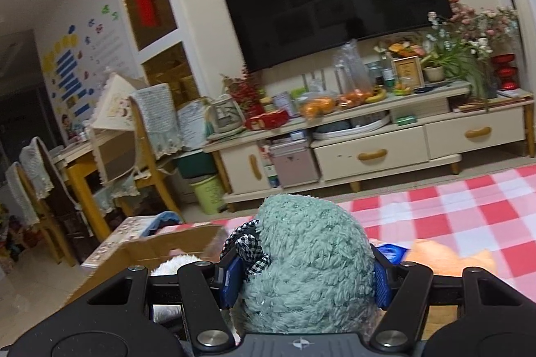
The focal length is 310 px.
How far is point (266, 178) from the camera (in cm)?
150.7
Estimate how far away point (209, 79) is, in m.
1.635
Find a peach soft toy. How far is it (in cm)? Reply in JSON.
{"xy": [440, 257], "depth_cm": 23.2}
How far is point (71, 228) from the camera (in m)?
1.471
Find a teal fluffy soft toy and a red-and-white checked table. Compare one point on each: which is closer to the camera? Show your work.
Teal fluffy soft toy: pixel (309, 269), depth ≈ 9.4 cm
Red-and-white checked table: pixel (526, 228), depth ≈ 29.0 cm
Comparison: 9.4 < 29.0
Answer: teal fluffy soft toy
